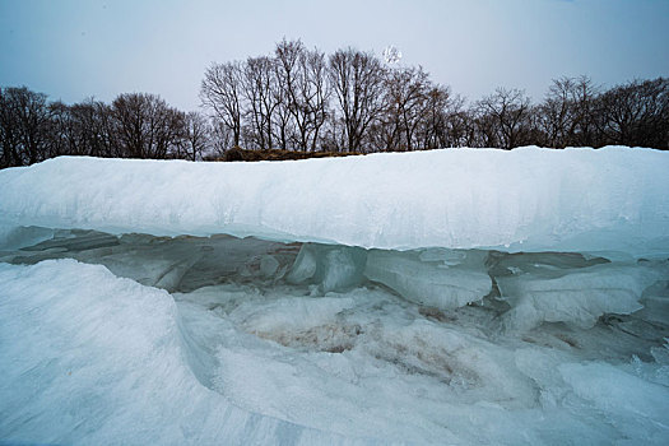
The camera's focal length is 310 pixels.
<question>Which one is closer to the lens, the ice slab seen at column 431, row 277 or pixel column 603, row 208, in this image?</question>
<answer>Pixel column 603, row 208.</answer>
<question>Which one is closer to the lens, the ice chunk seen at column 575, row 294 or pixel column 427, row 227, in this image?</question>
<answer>Pixel column 427, row 227.</answer>
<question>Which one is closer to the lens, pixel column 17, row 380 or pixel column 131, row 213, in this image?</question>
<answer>Pixel column 17, row 380.</answer>
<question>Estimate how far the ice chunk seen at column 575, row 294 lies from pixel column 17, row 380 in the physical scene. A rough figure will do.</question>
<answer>2.5 m.</answer>
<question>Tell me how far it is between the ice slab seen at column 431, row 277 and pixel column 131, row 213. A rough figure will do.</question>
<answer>1.9 m.</answer>
